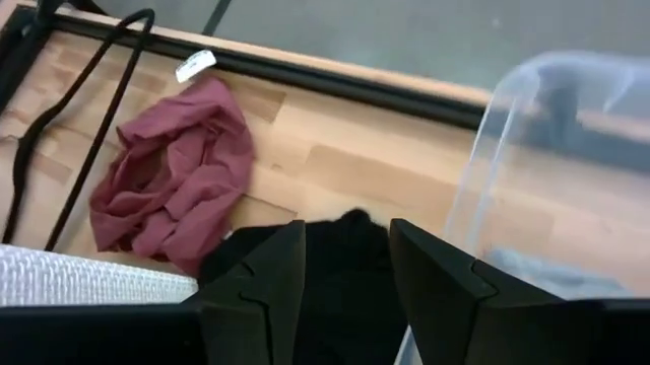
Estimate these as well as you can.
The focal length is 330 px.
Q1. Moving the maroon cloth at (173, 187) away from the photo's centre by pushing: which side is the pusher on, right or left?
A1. right

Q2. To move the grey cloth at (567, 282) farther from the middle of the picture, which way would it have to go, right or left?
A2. right

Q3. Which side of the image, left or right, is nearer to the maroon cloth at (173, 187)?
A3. left

